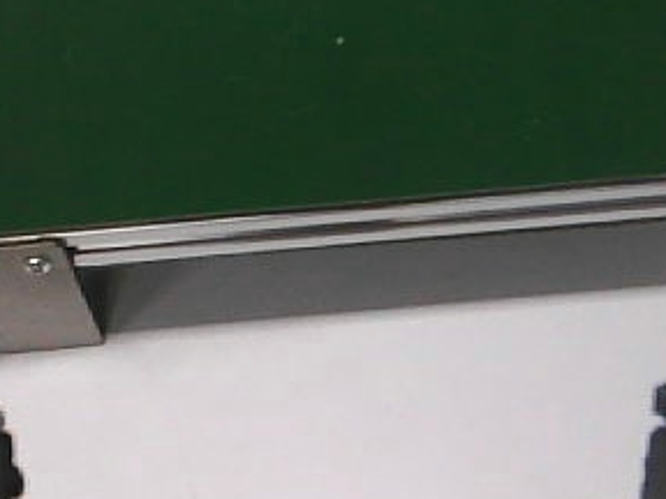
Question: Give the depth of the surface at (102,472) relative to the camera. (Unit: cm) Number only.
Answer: 36

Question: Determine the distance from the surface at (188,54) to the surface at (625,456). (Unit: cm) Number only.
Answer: 18

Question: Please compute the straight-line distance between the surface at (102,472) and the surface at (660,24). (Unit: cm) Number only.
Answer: 22

